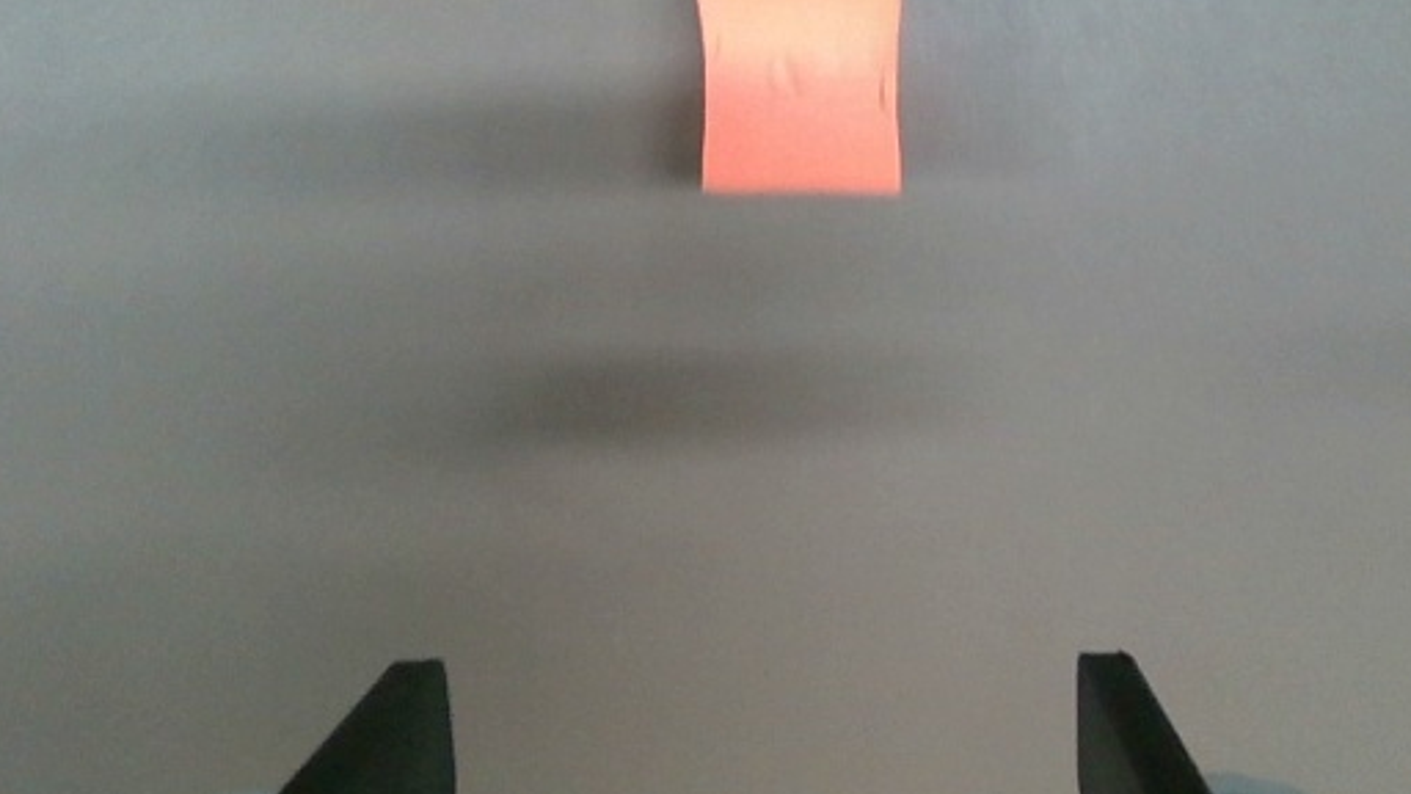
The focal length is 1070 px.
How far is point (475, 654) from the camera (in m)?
0.40
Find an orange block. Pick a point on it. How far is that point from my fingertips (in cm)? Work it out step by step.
Where the fingertips would meet: pixel (766, 676), depth ≈ 16.4 cm
Orange block: pixel (795, 34), depth ≈ 32.6 cm
Ahead = object depth − fingertip depth = 32.6 − 16.4 = 16.2 cm
Right of the fingertips ≈ -0.2 cm
Down from the fingertips ≈ -13.7 cm
Total distance = √(ahead² + right² + down²) = √(16.2² + (-0.2)² + (-13.7)²) = 21.2 cm
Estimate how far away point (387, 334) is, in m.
0.38
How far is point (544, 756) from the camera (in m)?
0.41
